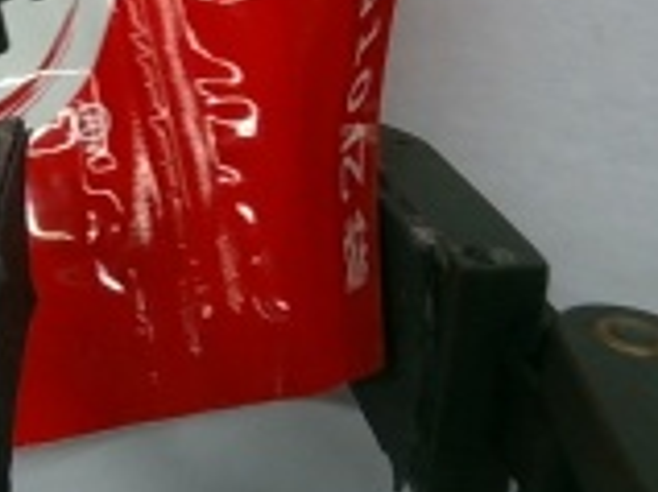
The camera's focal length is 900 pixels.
need distance the spot at [192, 361] to the spot at [122, 390]
Measure in cm.

Best guess: 1 cm.

Depth of the spot at [192, 361] from the viewer (cm)?

Its depth is about 11 cm.

Can you tell how far the spot at [337, 237] is from the camera (cm)?

Roughly 9 cm.

Estimate the distance that separates the spot at [283, 93] and the spot at [366, 423]. Measure in cm.

About 4 cm.

the spot at [349, 341] further than 20 cm from cam

Nope.

Under 20 cm from the camera, the spot at [275, 291]?

Yep.

Could you tell me how far apart the spot at [349, 341] and the spot at [337, 237] really are (cm)?

Estimated: 1 cm.

Say the depth of the spot at [366, 423]. Measure in cm.

Maybe 11 cm.

